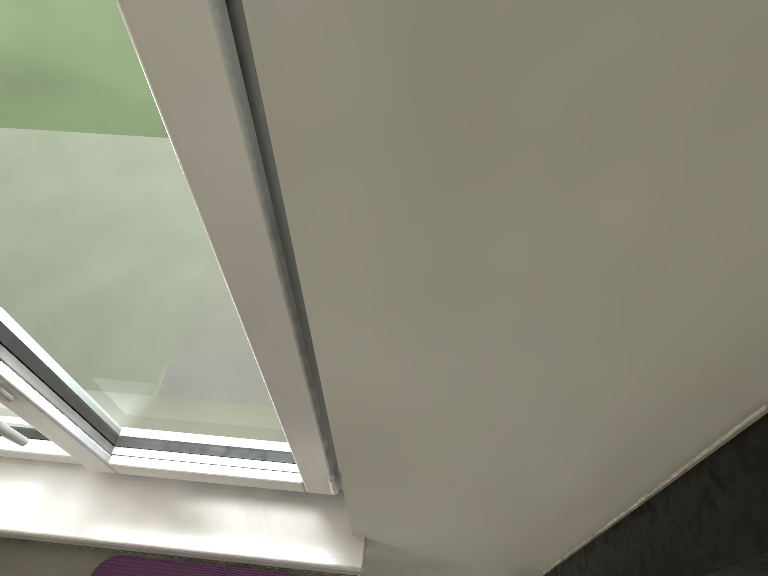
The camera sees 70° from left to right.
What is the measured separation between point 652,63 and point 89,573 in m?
1.78

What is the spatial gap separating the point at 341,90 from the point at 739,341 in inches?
14.25

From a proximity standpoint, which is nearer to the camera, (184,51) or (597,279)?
(184,51)

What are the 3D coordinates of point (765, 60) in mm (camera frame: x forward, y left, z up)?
(247, -173, 103)

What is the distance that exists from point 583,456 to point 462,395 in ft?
0.68

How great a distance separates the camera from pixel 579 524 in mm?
876

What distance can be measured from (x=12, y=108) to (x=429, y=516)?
2714 mm

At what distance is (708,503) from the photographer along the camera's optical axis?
23.20 inches

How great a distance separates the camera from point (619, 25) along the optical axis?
24.0 cm

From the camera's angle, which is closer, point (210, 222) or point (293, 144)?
point (293, 144)

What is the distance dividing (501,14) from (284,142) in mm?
135

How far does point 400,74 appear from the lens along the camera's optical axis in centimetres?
27.0

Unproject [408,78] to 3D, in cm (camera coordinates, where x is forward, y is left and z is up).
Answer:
(27.1, -1.2, 10.4)

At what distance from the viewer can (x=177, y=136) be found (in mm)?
396

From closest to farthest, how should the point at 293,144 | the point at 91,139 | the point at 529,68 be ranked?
the point at 529,68
the point at 293,144
the point at 91,139

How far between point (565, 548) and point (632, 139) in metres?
0.94

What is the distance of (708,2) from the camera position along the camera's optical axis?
229 mm

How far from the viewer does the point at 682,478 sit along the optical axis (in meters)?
0.65

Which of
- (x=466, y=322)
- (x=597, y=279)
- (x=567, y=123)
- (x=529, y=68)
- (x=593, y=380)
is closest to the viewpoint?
(x=529, y=68)

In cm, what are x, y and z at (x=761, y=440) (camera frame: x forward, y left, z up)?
(51.0, -35.4, -14.3)

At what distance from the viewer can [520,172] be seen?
0.31 meters

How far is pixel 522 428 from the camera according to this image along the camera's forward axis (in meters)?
0.60

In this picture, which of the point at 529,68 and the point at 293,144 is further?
the point at 293,144
